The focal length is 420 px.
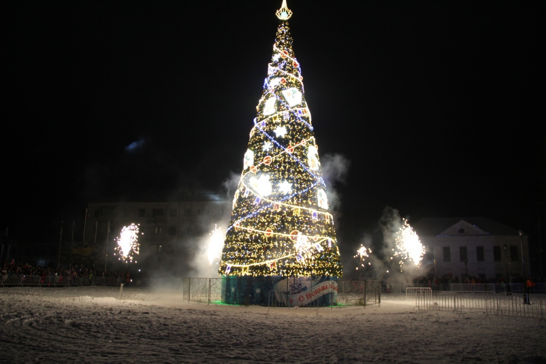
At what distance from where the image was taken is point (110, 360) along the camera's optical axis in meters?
7.50

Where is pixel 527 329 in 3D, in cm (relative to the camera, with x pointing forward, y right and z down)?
(1306, 789, 456)

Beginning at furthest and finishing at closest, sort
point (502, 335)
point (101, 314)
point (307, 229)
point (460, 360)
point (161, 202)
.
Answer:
point (161, 202) → point (307, 229) → point (101, 314) → point (502, 335) → point (460, 360)

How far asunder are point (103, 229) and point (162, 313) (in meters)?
51.7

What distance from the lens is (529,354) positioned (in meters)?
8.86

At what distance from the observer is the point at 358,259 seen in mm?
56031

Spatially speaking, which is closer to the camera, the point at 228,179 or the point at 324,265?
the point at 324,265

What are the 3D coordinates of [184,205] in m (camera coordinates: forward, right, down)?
(63.47, -13.40, 3.58)

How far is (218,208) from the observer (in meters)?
63.0

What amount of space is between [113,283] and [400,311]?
2678 cm

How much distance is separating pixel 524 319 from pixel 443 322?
12.6 ft

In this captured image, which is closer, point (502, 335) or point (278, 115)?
point (502, 335)

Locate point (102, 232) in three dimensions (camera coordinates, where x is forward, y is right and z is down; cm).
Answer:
(6228, -2523, 754)

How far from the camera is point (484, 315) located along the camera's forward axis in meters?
16.8

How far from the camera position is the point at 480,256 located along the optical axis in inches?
2078

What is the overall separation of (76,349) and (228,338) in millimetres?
3511

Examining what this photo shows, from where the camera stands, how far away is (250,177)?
2067 centimetres

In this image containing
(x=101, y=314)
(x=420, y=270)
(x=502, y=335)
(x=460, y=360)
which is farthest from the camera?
(x=420, y=270)

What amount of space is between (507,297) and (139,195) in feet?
175

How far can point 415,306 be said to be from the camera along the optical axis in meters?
20.4

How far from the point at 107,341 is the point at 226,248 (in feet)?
37.0

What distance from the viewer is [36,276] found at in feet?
96.6

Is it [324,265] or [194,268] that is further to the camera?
[194,268]
